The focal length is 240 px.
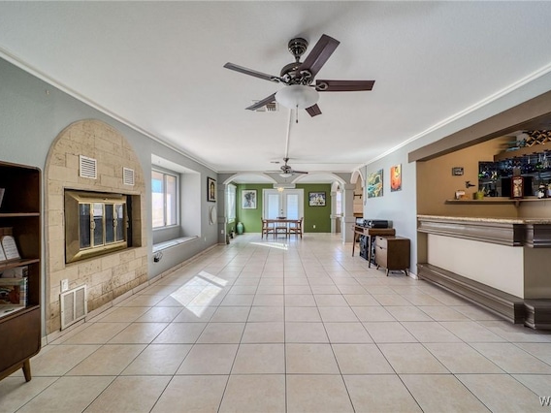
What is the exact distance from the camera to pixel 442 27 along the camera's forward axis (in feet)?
5.11

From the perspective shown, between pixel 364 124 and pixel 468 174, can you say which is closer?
pixel 364 124

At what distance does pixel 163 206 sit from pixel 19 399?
436 centimetres

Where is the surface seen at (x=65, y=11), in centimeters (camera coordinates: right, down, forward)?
(-125, -117, 150)

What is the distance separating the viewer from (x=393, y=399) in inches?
61.4

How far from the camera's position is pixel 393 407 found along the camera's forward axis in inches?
59.0

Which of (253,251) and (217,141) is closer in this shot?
(217,141)

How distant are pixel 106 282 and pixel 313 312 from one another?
2.54 meters

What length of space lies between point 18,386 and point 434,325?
3.54 m

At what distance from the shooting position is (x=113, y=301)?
314cm

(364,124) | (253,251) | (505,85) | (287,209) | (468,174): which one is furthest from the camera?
(287,209)

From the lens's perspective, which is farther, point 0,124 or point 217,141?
point 217,141

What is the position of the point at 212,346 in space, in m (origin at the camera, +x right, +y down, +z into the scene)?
(-0.56, 1.26, 2.20)

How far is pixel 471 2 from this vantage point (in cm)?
137

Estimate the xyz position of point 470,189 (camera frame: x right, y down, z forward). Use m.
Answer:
(3.37, -0.29, 4.09)

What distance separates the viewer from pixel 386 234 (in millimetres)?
4892

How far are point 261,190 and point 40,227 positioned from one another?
9399mm

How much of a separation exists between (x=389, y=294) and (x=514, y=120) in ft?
8.09

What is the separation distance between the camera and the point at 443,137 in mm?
3353

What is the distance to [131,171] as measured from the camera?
3.52m

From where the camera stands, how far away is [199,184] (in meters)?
6.30

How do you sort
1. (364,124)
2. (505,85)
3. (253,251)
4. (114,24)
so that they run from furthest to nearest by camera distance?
(253,251) → (364,124) → (505,85) → (114,24)

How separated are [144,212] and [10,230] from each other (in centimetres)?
197
